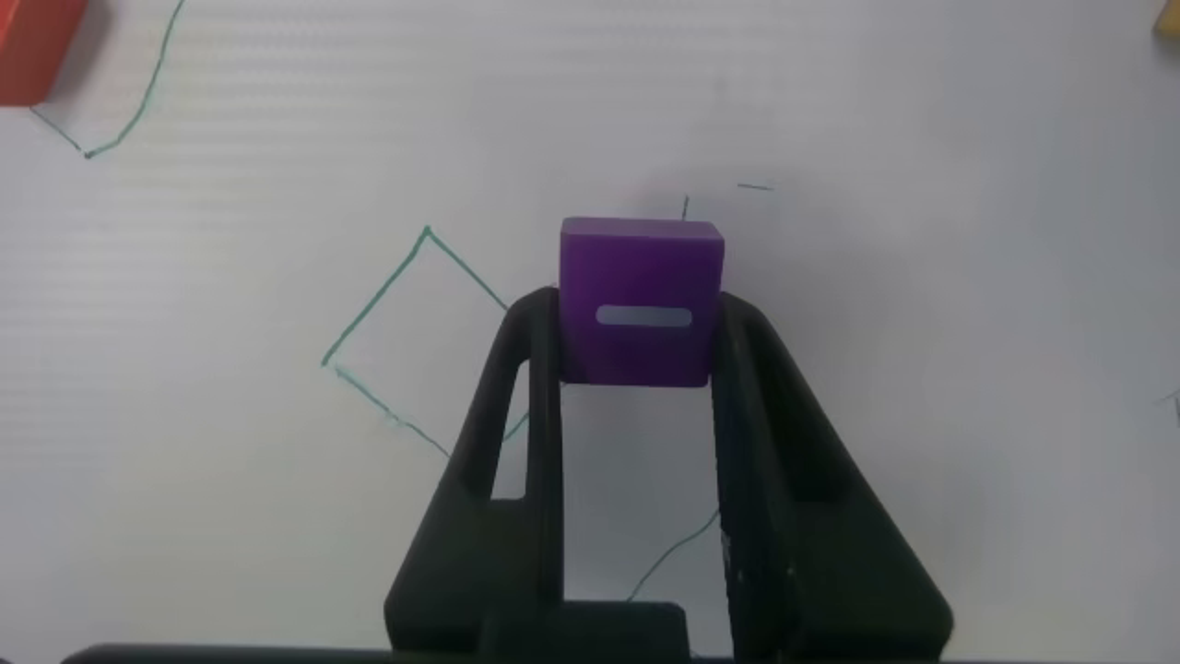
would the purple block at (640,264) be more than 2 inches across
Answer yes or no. no
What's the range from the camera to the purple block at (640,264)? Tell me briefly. Depth: 4.3 inches.
